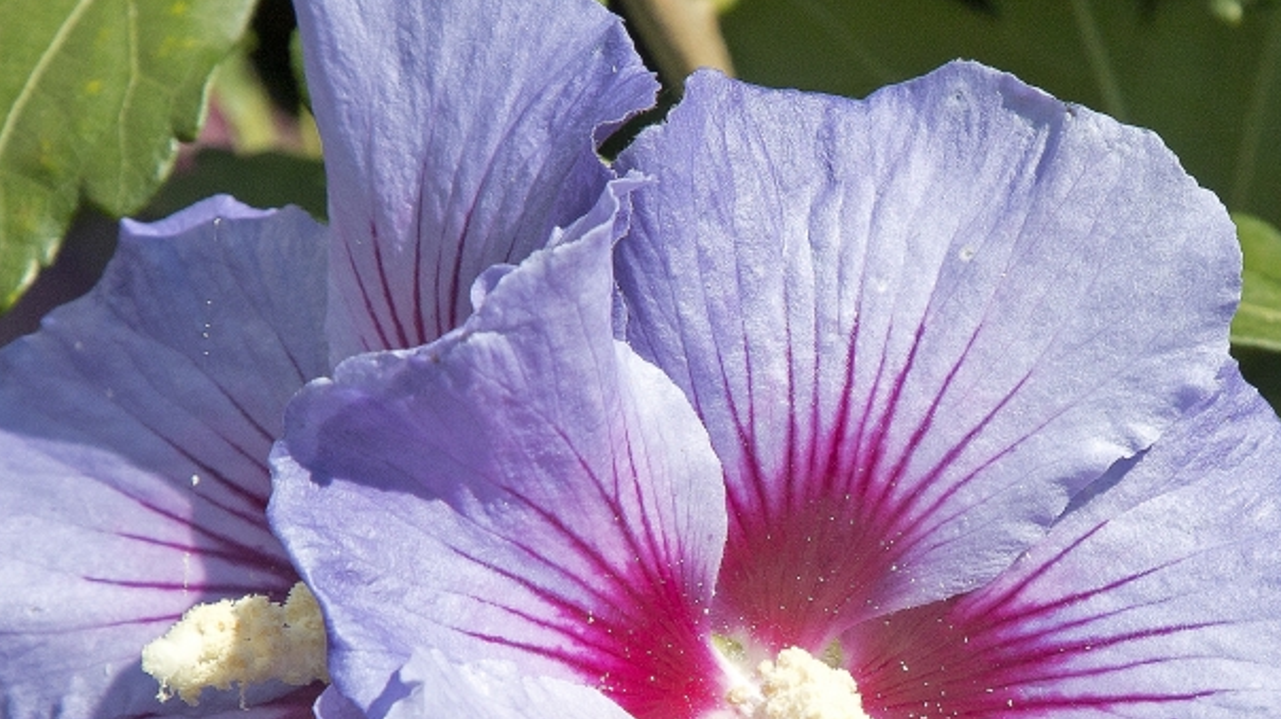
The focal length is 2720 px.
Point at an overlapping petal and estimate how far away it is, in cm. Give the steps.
Location: (915, 323)
Endpoints: (681, 387), (1233, 238)
Span in pixels = sqrt((1233 - 681)^2 + (387 - 238)^2) = 572 px
Actual span: about 4.4 cm
Distance = focal length * actual span / span in pixels = 2720 * 4.4 / 572 = 20.9 cm
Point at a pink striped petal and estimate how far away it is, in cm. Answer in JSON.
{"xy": [1195, 692], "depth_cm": 20.9}
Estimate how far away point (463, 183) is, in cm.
21.2
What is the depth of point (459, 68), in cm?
21.1
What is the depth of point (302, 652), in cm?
22.3
